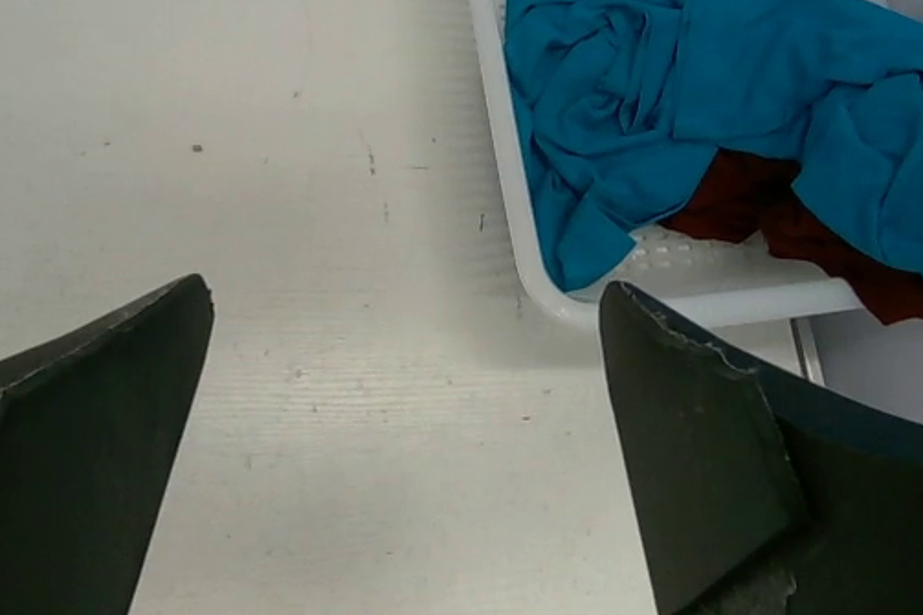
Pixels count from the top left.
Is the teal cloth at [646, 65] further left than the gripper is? No
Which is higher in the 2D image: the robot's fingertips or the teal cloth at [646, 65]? The teal cloth at [646, 65]
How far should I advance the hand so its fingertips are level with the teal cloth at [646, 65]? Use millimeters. 284 millimeters
